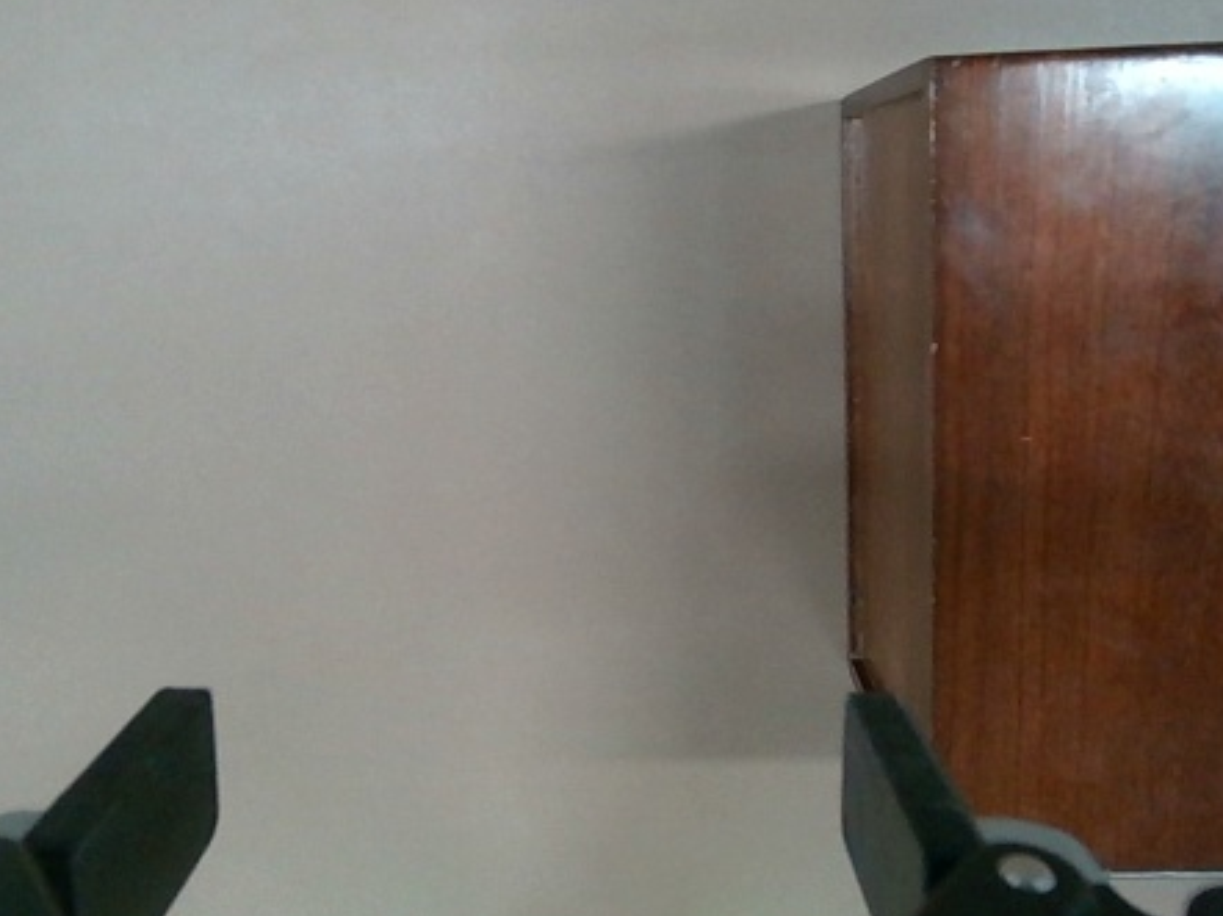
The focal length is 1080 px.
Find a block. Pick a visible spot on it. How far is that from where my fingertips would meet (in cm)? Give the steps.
Where the fingertips would meet: at (527, 749), depth ≈ 16.4 cm
Block: at (1160, 278), depth ≈ 41.5 cm
Ahead = object depth - fingertip depth = 41.5 - 16.4 = 25.1 cm
Right of the fingertips ≈ 23.1 cm
Down from the fingertips ≈ -8.8 cm
Total distance = √(ahead² + right² + down²) = √(25.1² + 23.1² + (-8.8)²) = 35.2 cm
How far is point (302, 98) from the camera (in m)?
0.639
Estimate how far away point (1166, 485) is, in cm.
42.6
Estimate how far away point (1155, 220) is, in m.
0.412
